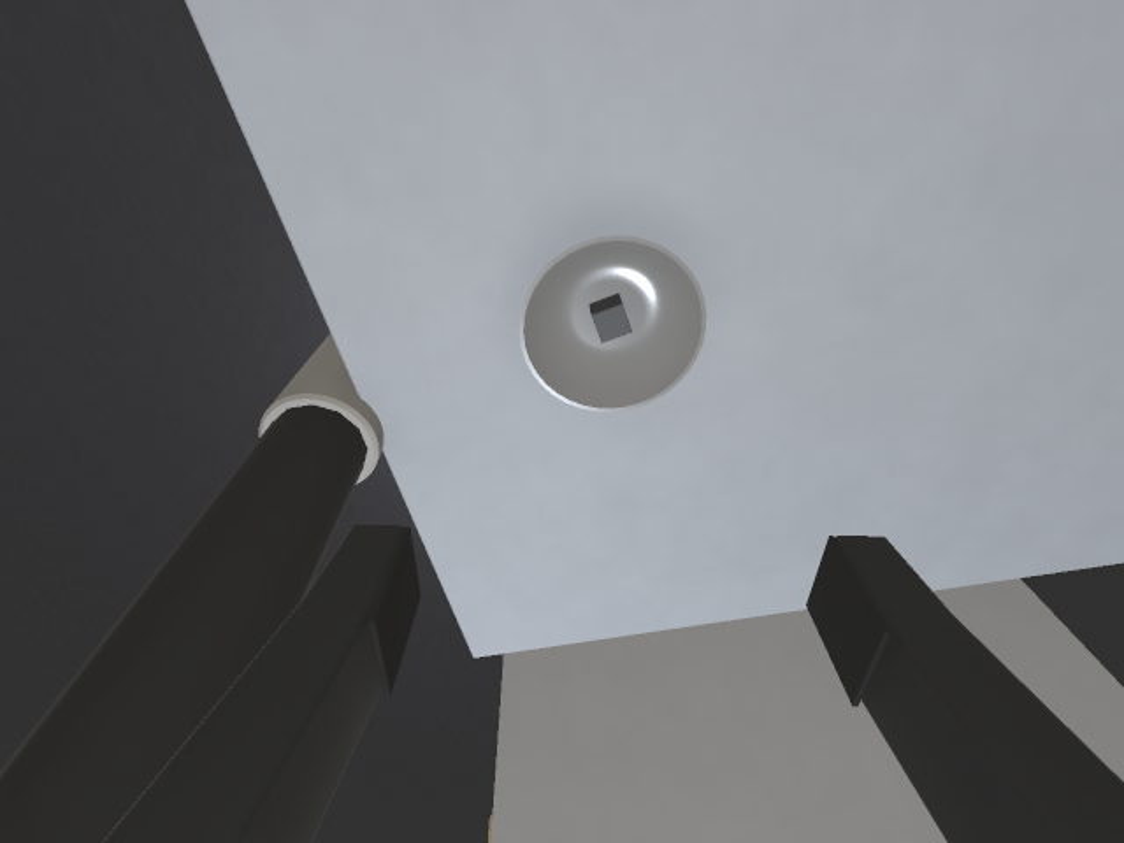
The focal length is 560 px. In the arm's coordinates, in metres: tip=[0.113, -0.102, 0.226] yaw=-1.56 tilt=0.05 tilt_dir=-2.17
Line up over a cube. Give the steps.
Cube: pixel (610, 318)
Spot straight below the gripper: (564, 214)
Gap right in the image ≈ 0.031 m
Gap up in the image ≈ -0.061 m
Image right, in the arm's axes = (cos(yaw), sin(yaw)) = (cos(-1.56), sin(-1.56)) = (0.011, -1.000)
Image up, in the arm's axes = (-sin(yaw), cos(yaw)) = (1.000, 0.011)
Move = gap right × image right + gap up × image up = 0.031 × (0.011, -1.000) + (-0.061) × (1.000, 0.011) = (-0.061, -0.032) m
Target = tip + move = (0.113, -0.102) + (-0.061, -0.032) = (0.052, -0.134) m
Distance to move = √((-0.061)² + (-0.032)²) = 0.069 m
Already lined up (within 0.02 m)? 0.069 ≥ 0.02, so no
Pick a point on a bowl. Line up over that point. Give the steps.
Bowl: pixel (626, 360)
Spot straight below the gripper: (564, 214)
Gap right in the image ≈ 0.048 m
Gap up in the image ≈ -0.103 m
Image right, in the arm's axes = (cos(yaw), sin(yaw)) = (cos(-1.56), sin(-1.56)) = (0.011, -1.000)
Image up, in the arm's axes = (-sin(yaw), cos(yaw)) = (1.000, 0.011)
Move = gap right × image right + gap up × image up = 0.048 × (0.011, -1.000) + (-0.103) × (1.000, 0.011) = (-0.102, -0.049) m
Target = tip + move = (0.113, -0.102) + (-0.102, -0.049) = (0.011, -0.151) m
Distance to move = √((-0.102)² + (-0.049)²) = 0.113 m
Already lined up (within 0.02 m)? 0.113 ≥ 0.02, so no
